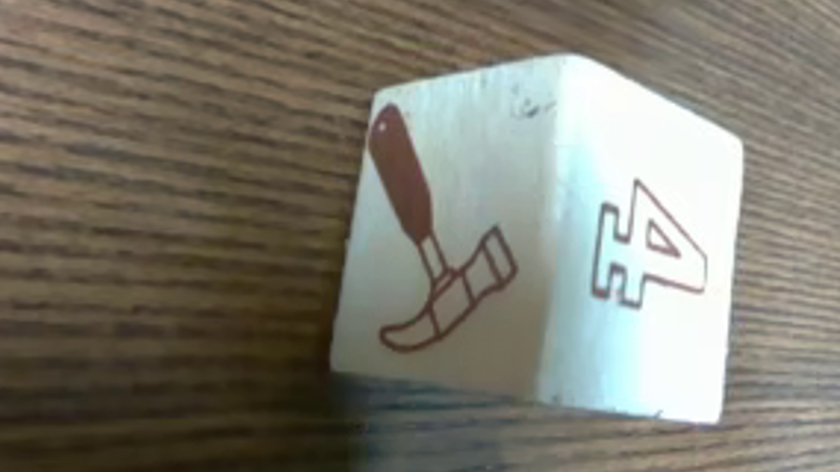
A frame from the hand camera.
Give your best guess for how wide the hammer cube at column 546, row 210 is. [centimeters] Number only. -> 3.9
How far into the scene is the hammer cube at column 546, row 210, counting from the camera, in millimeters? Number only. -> 82
